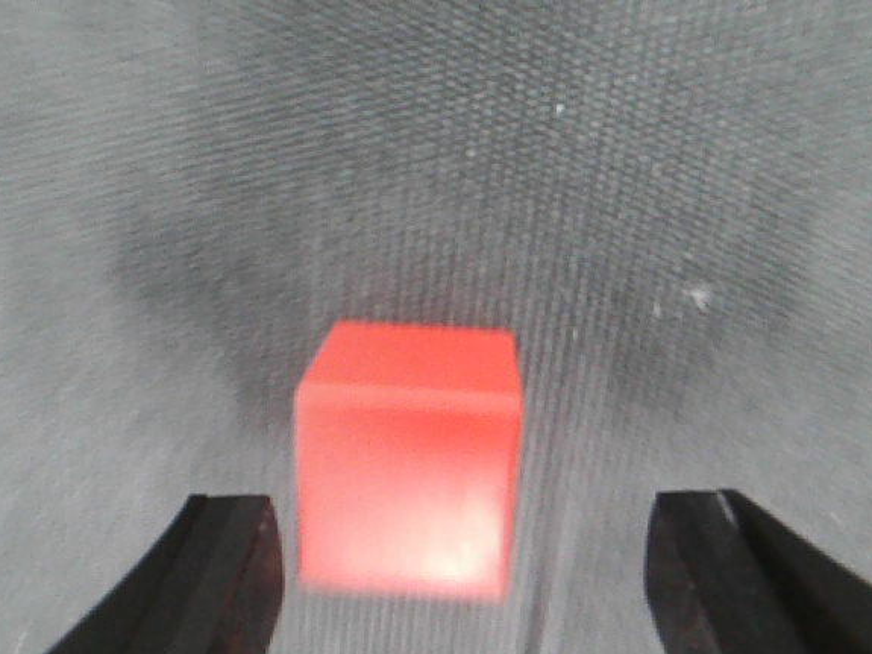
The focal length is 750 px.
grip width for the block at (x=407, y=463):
3.1cm.
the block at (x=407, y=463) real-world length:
4.4cm.
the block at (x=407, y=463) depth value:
10.5cm.
